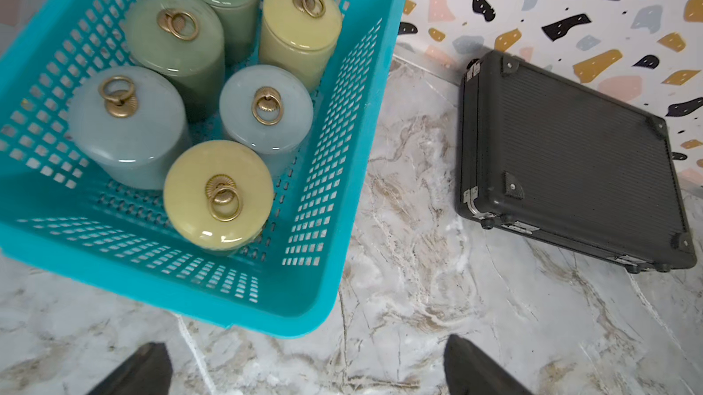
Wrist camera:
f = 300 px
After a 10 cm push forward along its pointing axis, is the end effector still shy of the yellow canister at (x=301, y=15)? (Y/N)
Y.

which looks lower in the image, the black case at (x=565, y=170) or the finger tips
The finger tips are lower in the image.

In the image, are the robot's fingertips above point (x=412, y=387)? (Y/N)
Y.

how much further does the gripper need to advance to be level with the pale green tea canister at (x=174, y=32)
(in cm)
20.4 cm forward.

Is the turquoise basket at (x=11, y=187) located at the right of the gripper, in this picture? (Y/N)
N.

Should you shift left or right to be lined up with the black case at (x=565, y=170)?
Right, no doubt.

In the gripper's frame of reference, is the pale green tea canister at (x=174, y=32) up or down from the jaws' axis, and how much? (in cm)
The TCP, moving up or down in the end effector's frame to center on the pale green tea canister at (x=174, y=32), needs to go 8.2 cm up.

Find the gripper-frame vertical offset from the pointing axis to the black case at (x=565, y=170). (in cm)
The gripper's vertical error to the black case at (x=565, y=170), expressed in its own frame, is 5.5 cm down.

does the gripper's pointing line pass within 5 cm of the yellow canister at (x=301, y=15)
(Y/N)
N.

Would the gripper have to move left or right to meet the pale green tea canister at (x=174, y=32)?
For the pale green tea canister at (x=174, y=32), it's left.

